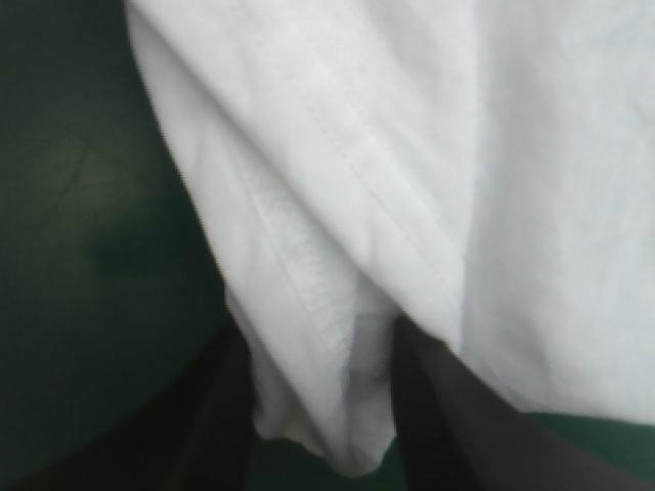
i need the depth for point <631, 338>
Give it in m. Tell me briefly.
The z-distance from the camera to point <631, 338> is 0.127 m.
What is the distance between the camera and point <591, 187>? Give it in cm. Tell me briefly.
The range from the camera to point <591, 187> is 11.8 cm.
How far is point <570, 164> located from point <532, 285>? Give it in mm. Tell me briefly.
In the real scene, point <570, 164> and point <532, 285> are separated by 29 mm, point to point.
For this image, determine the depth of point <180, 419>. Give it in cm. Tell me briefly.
Relative to the camera, point <180, 419> sits at a depth of 7.6 cm.
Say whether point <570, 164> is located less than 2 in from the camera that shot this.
no
